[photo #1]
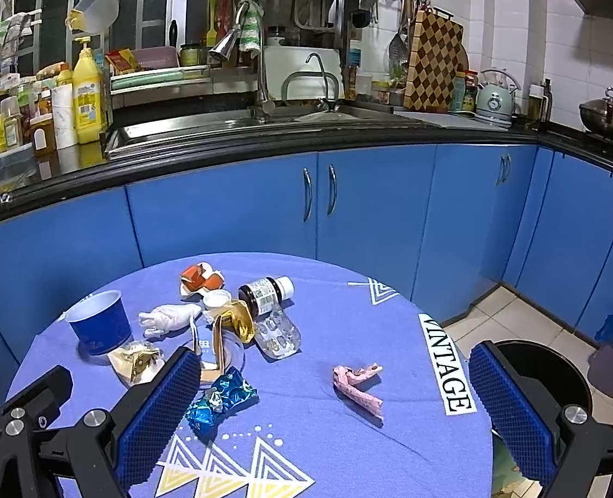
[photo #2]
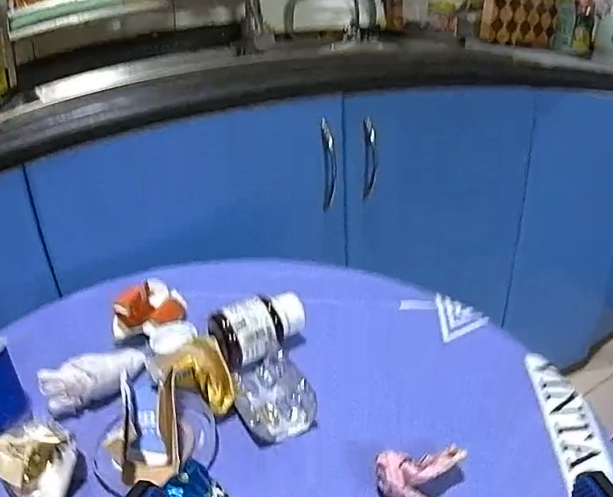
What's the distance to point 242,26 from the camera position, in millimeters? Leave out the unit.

911

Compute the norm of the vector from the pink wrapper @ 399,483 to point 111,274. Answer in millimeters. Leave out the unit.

420

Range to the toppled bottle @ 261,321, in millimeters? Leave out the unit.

356

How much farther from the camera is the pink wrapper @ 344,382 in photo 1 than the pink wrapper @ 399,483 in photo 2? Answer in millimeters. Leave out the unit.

76

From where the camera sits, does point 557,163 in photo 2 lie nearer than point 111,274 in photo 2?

no

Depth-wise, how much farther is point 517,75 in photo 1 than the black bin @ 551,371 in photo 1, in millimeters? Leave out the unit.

871

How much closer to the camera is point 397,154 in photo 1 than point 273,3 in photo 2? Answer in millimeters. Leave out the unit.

183

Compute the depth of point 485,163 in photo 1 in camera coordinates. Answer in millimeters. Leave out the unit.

930

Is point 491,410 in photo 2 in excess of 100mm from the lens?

yes

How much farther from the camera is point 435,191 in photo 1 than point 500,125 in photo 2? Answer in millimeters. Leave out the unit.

151

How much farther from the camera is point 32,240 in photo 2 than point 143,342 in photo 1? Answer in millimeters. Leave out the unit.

115

